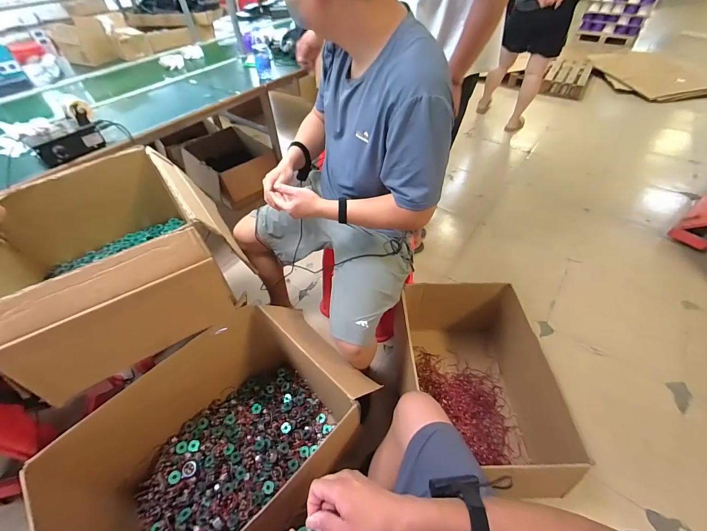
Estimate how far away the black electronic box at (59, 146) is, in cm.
99.8
